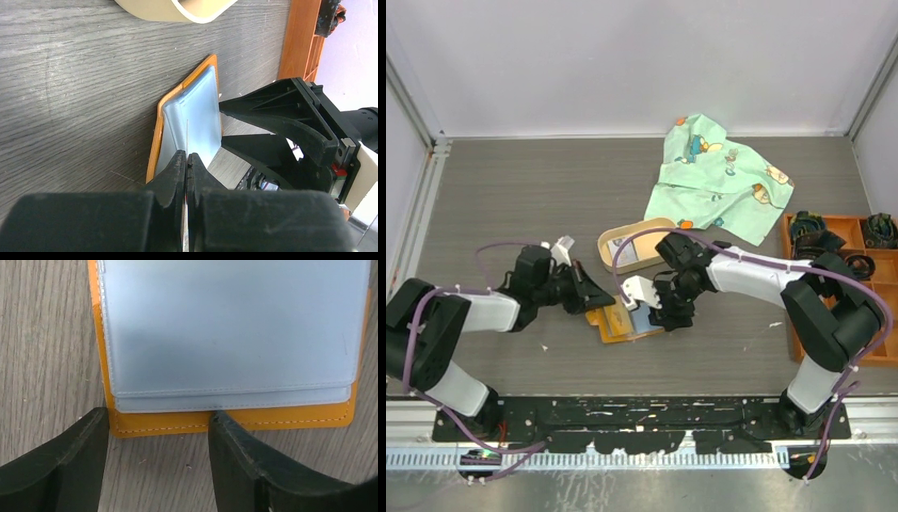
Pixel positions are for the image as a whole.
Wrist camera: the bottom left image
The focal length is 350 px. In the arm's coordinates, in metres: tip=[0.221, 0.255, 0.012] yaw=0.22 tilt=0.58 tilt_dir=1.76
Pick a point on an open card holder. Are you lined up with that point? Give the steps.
Open card holder: at (229, 321)
Where the gripper would land: (156, 416)
Error right in the picture ≈ 0.027 m
Error up in the picture ≈ 0.042 m
Picture right, in the arm's axes = (cos(yaw), sin(yaw)) = (cos(0.22), sin(0.22)) = (0.976, 0.218)
Picture up, in the arm's axes = (-sin(yaw), cos(yaw)) = (-0.218, 0.976)
Move = error right · picture right + error up · picture up = 0.027 · (0.976, 0.218) + 0.042 · (-0.218, 0.976) = (0.017, 0.047) m
New position = tip + move = (0.221, 0.255) + (0.017, 0.047) = (0.238, 0.302) m
Distance to move = √(0.017² + 0.047²) = 0.050 m
Lined up (within 0.02 m)? 0.050 ≥ 0.02, so no
